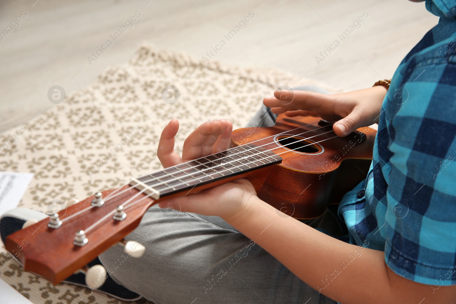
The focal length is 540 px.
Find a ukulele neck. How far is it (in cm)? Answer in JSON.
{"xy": [205, 170], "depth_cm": 58.2}
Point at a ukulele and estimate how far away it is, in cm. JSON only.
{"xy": [254, 155], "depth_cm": 66.6}
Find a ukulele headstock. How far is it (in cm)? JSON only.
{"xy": [79, 233], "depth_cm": 46.7}
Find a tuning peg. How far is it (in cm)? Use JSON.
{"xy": [132, 248], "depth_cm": 45.7}
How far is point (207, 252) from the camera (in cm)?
67.2
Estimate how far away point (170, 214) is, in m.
0.735
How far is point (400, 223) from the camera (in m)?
0.502
